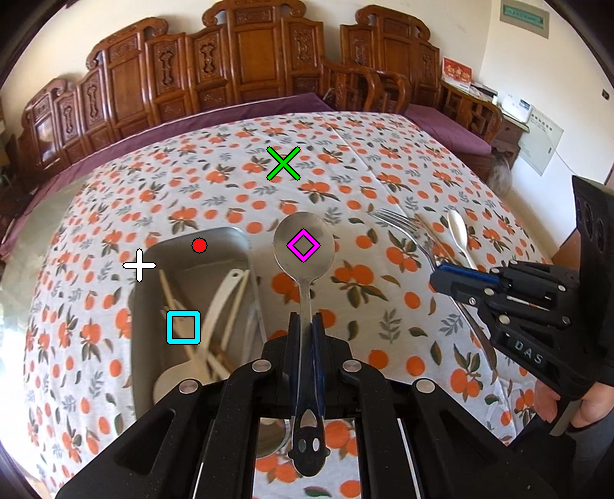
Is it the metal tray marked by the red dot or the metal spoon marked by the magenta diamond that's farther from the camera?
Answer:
The metal tray.
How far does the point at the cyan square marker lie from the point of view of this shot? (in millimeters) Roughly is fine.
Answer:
201 mm.
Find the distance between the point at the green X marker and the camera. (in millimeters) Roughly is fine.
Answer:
395 mm.
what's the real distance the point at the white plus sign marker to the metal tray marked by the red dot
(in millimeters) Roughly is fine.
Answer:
70 mm.
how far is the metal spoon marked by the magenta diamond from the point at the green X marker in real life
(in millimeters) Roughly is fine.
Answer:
295 mm.
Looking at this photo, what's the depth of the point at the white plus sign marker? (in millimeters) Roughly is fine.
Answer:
196 mm.
